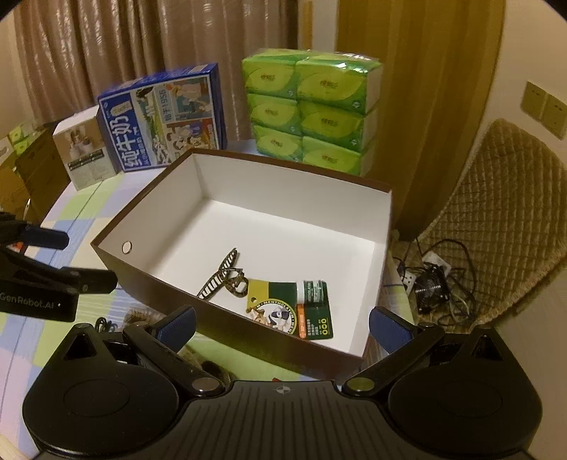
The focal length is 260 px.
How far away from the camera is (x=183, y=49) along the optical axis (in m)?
1.067

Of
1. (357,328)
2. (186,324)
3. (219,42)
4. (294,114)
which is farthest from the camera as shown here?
(219,42)

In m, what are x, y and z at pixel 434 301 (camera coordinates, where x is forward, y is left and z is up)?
(0.638, -0.418, -0.156)

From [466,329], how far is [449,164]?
1.767ft

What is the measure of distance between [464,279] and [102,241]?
2.888 ft

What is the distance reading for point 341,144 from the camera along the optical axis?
0.471 m

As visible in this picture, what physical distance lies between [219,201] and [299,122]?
224mm

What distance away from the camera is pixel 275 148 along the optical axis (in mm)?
574

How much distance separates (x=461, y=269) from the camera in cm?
68.2

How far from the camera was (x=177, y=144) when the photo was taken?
551mm

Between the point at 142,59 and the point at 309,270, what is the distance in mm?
1459

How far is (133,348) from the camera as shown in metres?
0.073

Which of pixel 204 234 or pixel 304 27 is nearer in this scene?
pixel 204 234

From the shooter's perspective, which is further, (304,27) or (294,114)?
(304,27)

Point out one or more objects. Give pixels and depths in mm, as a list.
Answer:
- quilted chair (496, 219): 540 mm
- green carded menthol balm pack (298, 311): 346 mm
- small white box (85, 152): 498 mm
- blue milk carton box (163, 117): 493 mm
- leopard-print hair clip (223, 278): 370 mm

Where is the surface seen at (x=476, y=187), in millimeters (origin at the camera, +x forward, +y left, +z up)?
(613, -564, 169)

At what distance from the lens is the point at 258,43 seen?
41.97 inches

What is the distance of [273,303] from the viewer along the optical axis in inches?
13.91
